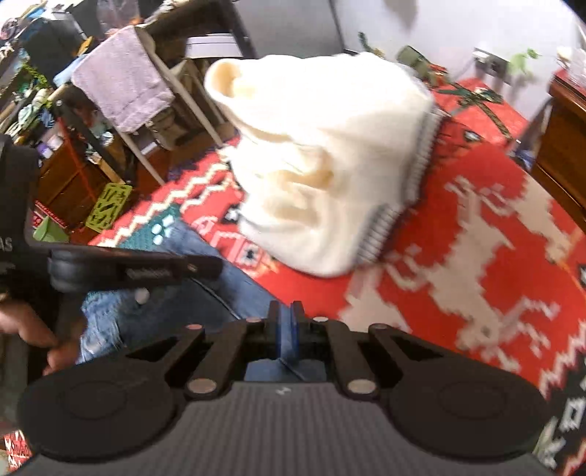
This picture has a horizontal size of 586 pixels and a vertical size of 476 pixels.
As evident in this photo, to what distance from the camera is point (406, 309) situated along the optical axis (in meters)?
0.178

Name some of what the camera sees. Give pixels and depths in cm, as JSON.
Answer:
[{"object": "towel", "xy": [125, 81], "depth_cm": 73.3}, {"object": "chair", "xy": [178, 86], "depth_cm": 87.4}]

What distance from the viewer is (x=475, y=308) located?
15.7 cm

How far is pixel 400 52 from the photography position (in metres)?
0.866

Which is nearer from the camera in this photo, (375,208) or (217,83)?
(375,208)

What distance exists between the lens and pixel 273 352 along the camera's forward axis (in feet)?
0.292

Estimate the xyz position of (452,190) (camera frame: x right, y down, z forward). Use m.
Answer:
(0.153, -0.046, 0.211)

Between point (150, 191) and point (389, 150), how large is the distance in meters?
1.409

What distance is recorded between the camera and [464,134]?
23.6 cm

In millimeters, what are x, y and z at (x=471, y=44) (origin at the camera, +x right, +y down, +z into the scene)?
(724, -757, 639)

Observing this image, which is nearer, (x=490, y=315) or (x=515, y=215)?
(x=490, y=315)

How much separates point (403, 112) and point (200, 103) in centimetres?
136.0

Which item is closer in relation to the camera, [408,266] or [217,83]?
[408,266]

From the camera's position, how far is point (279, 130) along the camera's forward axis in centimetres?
21.7

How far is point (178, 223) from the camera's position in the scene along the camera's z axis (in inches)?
10.71

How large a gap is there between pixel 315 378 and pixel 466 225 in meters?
0.170

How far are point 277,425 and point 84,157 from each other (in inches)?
70.07

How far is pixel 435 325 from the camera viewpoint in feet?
0.537
